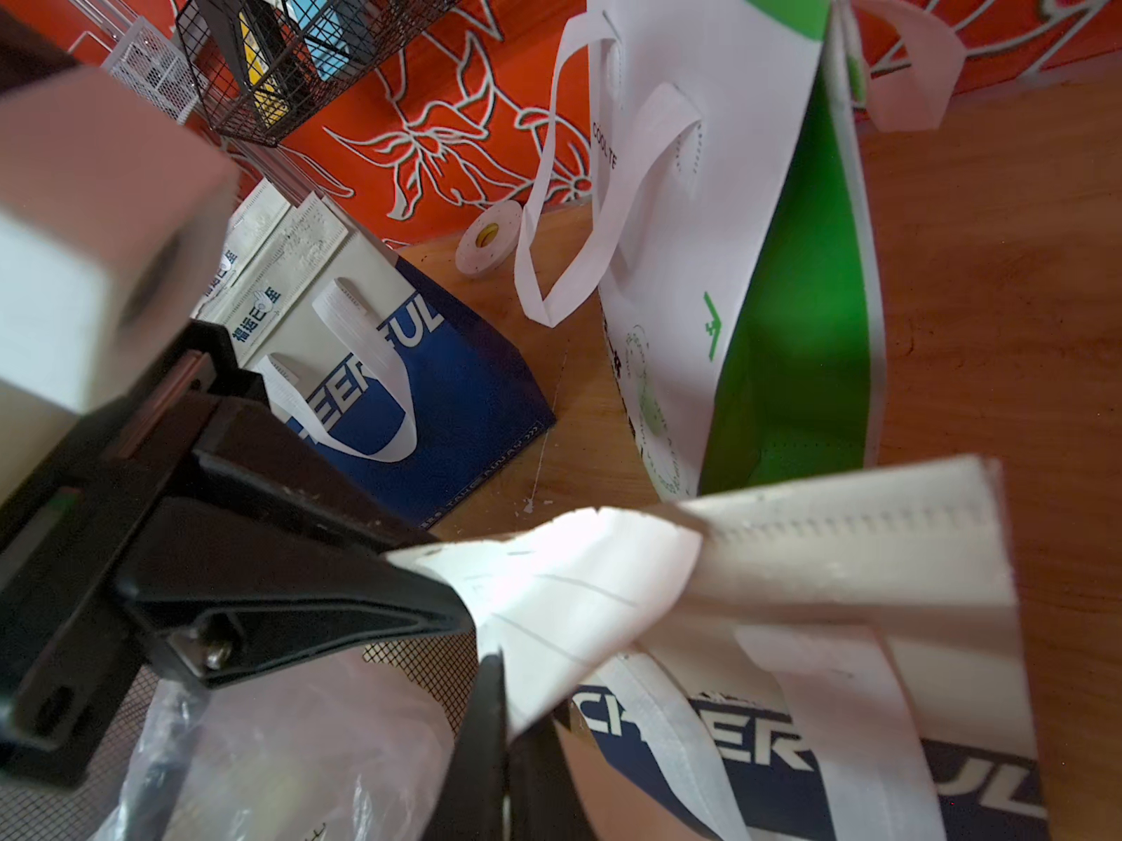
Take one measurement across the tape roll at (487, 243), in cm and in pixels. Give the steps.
Actual size ≈ 12.0 cm
Edge pixels: (461, 273), (520, 205)
Size in the image = sqrt((520 - 461)^2 + (273 - 205)^2) = 90 px
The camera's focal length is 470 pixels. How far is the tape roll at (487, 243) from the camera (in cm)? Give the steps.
Distance = focal length * actual size / size in the image = 470 * 12.0 / 90 = 62.7 cm
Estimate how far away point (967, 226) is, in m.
0.32
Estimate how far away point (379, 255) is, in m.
0.34
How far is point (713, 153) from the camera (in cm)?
15.4
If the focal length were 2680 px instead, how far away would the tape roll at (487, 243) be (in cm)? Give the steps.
Distance = focal length * actual size / size in the image = 2680 * 12.0 / 90 = 357.3 cm
